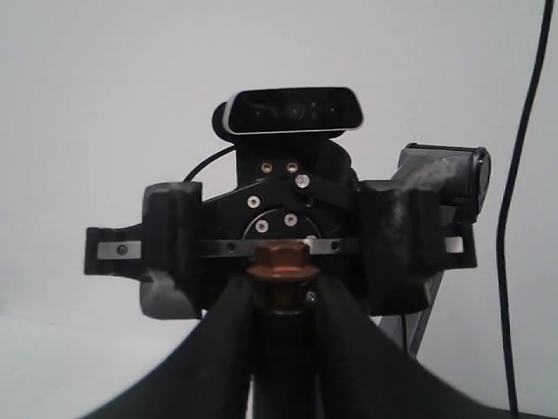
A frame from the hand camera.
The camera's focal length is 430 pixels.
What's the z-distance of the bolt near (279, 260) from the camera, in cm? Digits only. 11.1
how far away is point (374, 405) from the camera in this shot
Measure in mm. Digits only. 62
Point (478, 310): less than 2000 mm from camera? Yes
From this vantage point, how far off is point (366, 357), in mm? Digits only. 77
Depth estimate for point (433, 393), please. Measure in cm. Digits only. 6.6
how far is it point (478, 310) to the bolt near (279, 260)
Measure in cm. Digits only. 76.4
